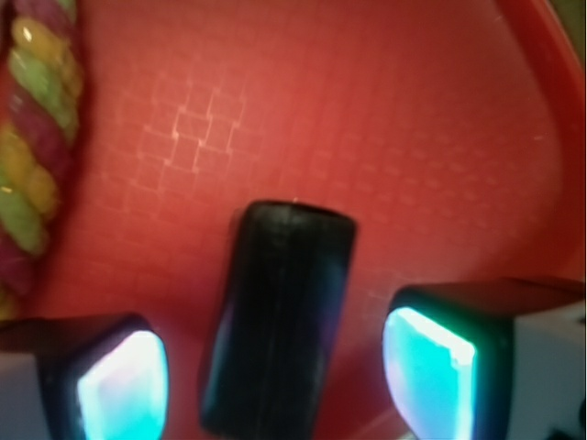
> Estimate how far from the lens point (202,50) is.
8.7 cm.
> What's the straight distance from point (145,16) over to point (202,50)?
2.0 cm.
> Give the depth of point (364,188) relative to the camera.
9.8 cm.
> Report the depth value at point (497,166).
10.7 cm.
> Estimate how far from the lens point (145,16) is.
8.4 cm.
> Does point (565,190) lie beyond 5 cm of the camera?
Yep.
